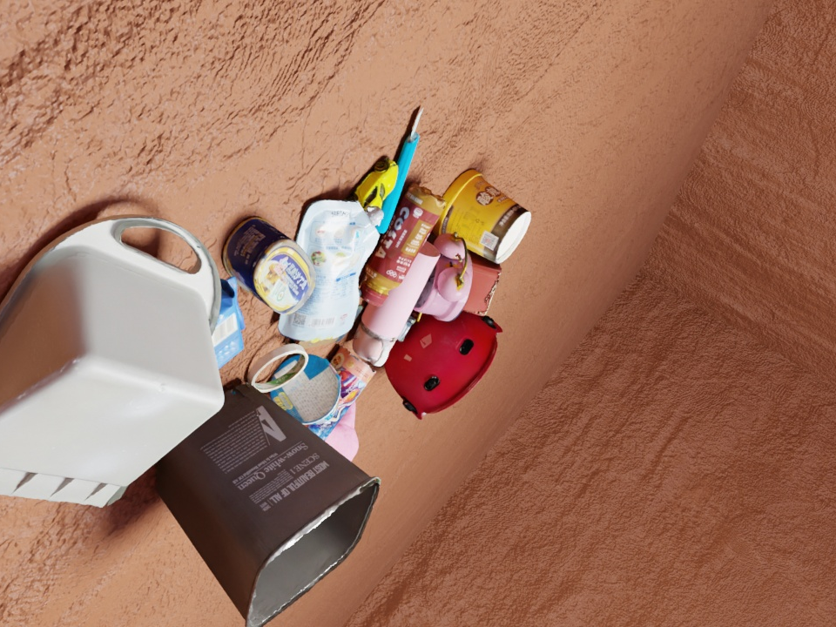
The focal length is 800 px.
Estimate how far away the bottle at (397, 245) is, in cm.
111.4
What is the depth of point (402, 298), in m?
1.165
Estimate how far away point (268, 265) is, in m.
0.852
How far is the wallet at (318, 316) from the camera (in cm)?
109.5
